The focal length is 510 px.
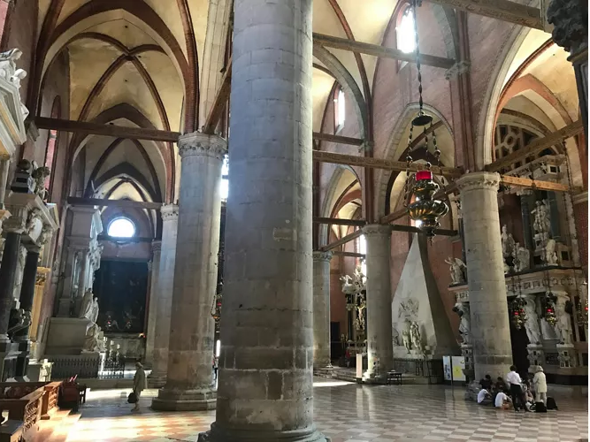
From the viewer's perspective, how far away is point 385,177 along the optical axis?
1950 cm

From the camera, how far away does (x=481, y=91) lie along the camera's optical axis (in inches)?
555

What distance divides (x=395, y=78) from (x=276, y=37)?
1353cm

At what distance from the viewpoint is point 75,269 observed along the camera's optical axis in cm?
2107

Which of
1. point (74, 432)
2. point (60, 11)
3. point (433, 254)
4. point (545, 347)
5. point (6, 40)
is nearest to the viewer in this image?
point (74, 432)

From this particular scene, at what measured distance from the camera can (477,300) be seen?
12637mm

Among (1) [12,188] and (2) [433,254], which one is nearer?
(1) [12,188]

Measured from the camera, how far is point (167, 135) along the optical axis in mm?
13782

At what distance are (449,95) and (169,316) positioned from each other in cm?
1200

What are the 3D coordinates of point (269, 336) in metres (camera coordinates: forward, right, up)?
(4.79, -0.24, -1.09)

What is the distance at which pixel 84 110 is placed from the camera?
2018 centimetres

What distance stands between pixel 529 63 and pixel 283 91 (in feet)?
36.8

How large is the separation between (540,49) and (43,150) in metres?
15.8

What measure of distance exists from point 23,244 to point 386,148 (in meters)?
12.2

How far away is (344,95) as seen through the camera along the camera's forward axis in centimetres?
2329

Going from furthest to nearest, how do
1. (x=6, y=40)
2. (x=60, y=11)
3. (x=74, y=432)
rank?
(x=60, y=11)
(x=6, y=40)
(x=74, y=432)

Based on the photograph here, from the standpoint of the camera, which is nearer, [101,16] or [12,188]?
[12,188]

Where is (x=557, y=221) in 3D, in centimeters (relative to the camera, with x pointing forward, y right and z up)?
(1779, 919, -2)

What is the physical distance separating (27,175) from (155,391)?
781 cm

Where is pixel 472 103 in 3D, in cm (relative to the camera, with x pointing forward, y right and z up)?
(1443, 505, 333)

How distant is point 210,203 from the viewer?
11.8 m

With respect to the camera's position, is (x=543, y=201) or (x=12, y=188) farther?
(x=543, y=201)

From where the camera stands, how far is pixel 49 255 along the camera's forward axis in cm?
1795
